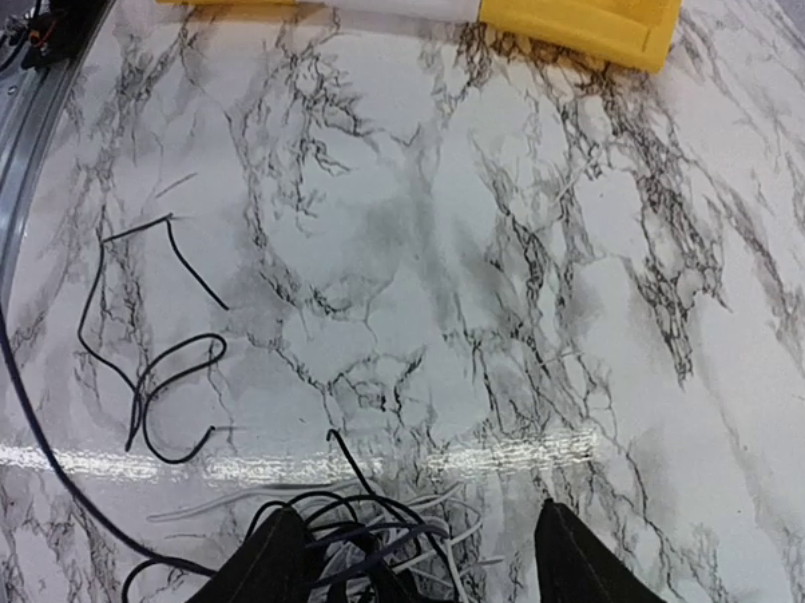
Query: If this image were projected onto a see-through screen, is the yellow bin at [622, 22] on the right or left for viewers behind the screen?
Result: left
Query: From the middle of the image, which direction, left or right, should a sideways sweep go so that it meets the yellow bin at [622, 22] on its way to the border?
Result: right
